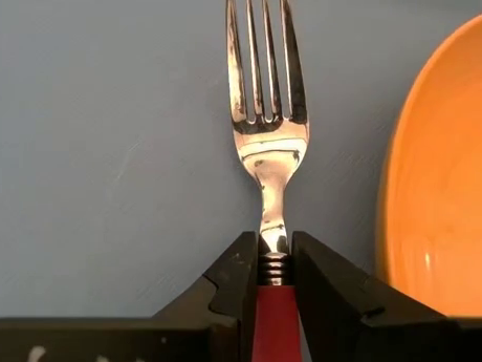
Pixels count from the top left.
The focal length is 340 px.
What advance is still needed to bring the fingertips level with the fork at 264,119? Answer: around 3.0 cm
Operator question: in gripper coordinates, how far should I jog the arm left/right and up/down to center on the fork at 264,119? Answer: 0.1 cm left / 3.8 cm up
